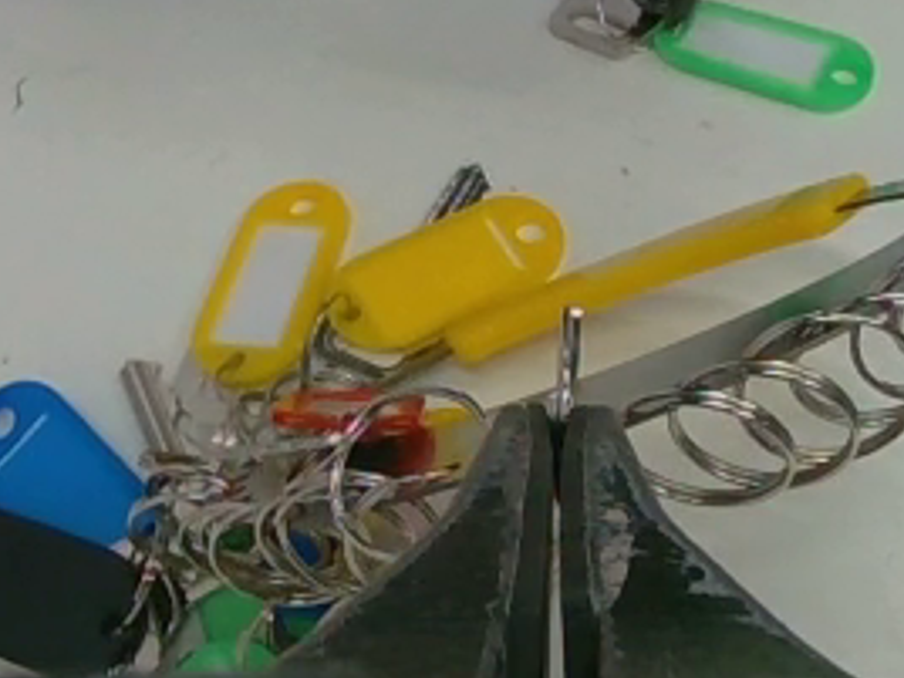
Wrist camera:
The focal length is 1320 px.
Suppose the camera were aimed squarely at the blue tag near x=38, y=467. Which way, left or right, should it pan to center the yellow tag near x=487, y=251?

Right

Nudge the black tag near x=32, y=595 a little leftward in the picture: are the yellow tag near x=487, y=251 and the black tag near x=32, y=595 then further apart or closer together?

Further apart

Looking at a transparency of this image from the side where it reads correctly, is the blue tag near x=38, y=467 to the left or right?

Left

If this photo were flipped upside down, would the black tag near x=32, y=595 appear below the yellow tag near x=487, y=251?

No

